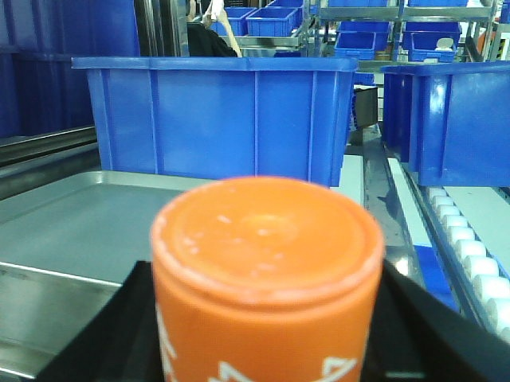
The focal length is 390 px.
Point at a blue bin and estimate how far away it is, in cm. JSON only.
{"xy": [216, 119], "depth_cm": 49.2}
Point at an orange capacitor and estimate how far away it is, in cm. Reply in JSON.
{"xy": [267, 263], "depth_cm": 7.5}
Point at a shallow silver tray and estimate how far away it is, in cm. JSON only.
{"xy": [80, 216], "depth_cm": 42.9}
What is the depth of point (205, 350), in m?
0.073
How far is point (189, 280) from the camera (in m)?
0.071
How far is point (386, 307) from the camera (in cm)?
10.3
